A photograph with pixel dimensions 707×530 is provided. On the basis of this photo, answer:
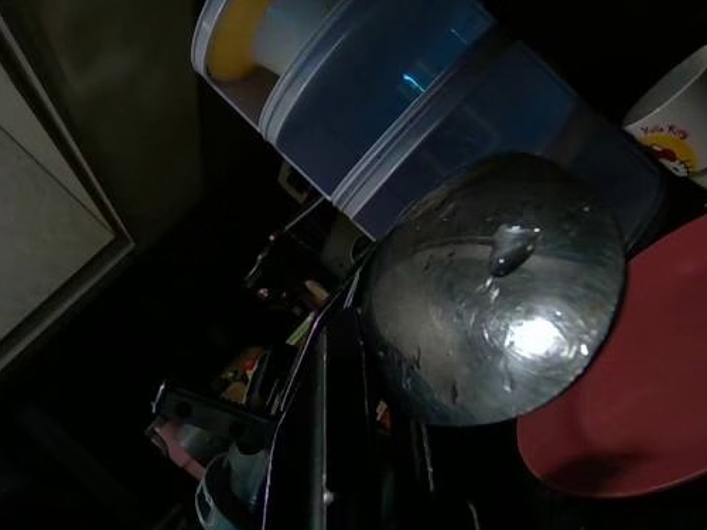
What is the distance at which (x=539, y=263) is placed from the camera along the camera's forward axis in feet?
0.28

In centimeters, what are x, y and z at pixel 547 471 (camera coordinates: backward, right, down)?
(-32.1, 10.5, 11.2)

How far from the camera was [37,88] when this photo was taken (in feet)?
2.35

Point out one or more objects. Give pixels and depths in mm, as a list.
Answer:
- wet bowl (497, 290): 86 mm

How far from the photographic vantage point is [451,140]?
50.5 cm

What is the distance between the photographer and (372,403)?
0.08m

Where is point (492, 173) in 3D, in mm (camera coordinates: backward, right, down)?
(-101, 24, -17)

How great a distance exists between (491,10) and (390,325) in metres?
0.50

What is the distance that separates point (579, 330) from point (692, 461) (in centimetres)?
22.9

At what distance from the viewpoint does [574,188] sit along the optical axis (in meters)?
0.09

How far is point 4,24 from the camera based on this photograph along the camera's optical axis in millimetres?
569

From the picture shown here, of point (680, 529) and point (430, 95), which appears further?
point (430, 95)

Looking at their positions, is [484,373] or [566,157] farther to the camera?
[566,157]

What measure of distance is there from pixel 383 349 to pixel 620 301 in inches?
1.33

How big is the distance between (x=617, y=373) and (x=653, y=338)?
3.1 cm

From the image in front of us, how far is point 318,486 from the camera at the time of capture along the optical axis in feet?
0.23

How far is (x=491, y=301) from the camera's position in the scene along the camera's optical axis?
0.09 meters

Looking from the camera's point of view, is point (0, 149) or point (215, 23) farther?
point (0, 149)
